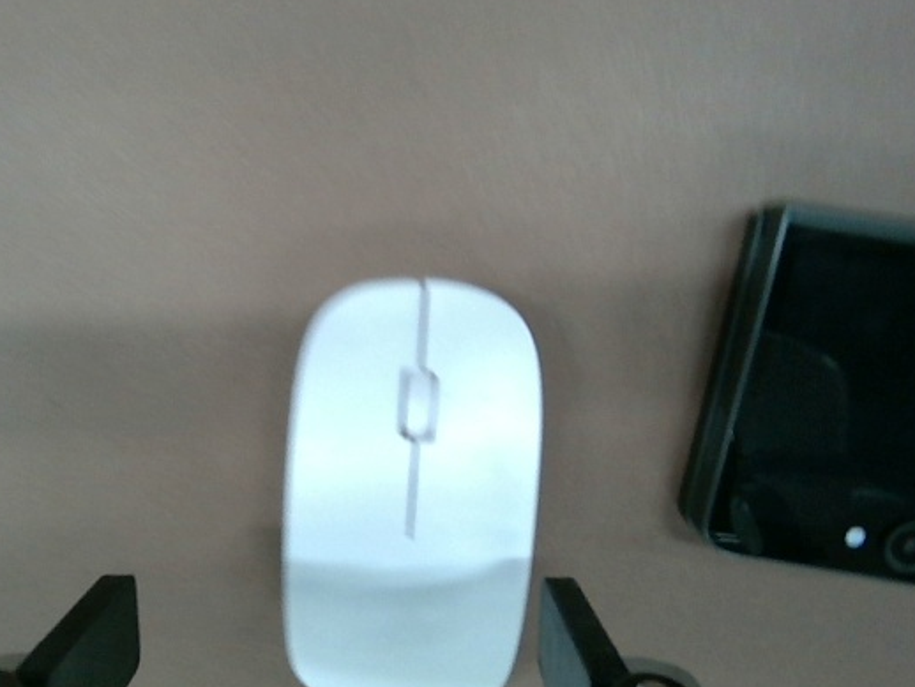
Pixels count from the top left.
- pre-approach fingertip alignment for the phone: right 0.116 metres, up 0.054 metres
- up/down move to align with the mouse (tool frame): up 0.034 metres
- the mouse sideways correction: right 0.018 metres
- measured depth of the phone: 0.158 metres
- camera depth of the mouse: 0.154 metres
